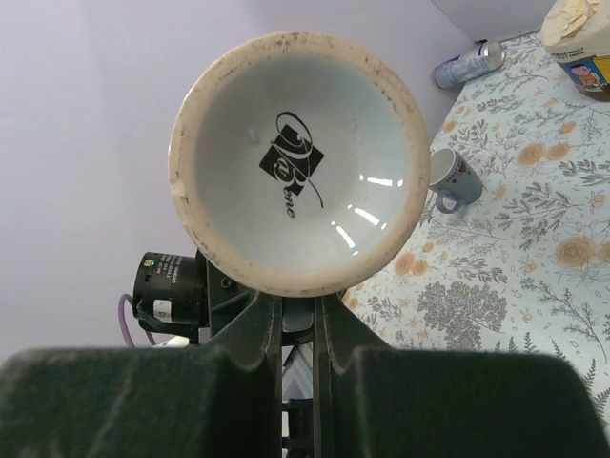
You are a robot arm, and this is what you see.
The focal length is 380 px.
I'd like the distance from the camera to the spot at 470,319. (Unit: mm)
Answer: 514 mm
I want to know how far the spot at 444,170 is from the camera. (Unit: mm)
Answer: 592 mm
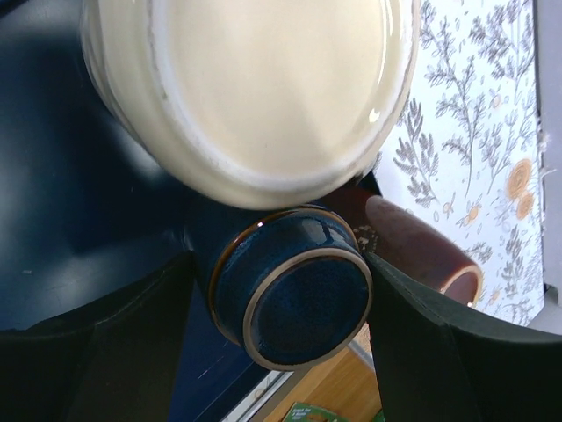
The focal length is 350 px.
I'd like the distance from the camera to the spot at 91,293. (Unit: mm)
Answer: 160 mm
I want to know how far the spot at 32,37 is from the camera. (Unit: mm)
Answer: 120 mm
